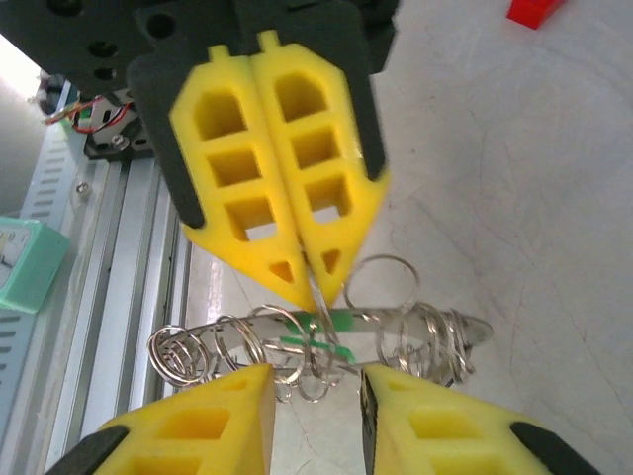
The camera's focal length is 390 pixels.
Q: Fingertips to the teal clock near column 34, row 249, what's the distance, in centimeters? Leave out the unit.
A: 26.3
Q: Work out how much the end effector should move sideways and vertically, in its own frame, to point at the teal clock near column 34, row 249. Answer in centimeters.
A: 19.5 left, 5.2 down
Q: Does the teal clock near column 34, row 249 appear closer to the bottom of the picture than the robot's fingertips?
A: no
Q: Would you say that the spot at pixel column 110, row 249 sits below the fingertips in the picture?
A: no
